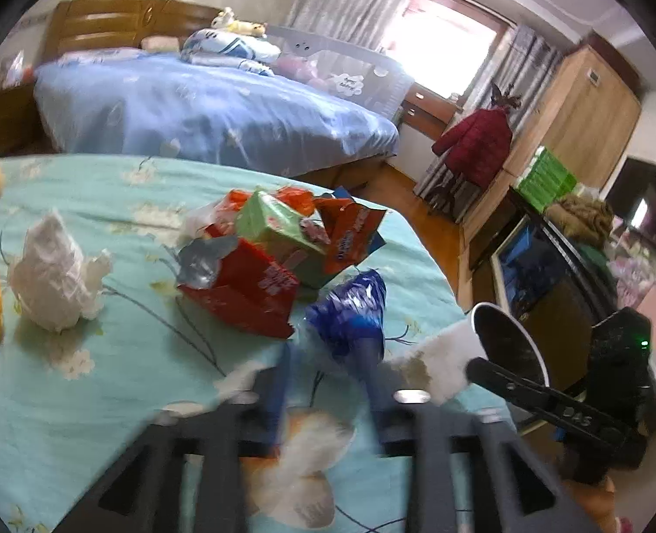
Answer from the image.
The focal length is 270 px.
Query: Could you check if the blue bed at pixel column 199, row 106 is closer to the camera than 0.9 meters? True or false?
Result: True
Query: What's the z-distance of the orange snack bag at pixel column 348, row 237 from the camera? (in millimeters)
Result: Approximately 191 millimeters
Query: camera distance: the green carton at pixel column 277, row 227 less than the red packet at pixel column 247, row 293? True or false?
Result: False
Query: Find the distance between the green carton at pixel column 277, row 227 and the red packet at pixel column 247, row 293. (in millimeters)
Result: Approximately 50 millimeters
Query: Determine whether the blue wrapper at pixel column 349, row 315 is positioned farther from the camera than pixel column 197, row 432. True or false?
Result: True
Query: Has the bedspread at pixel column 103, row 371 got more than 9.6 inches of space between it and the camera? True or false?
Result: False
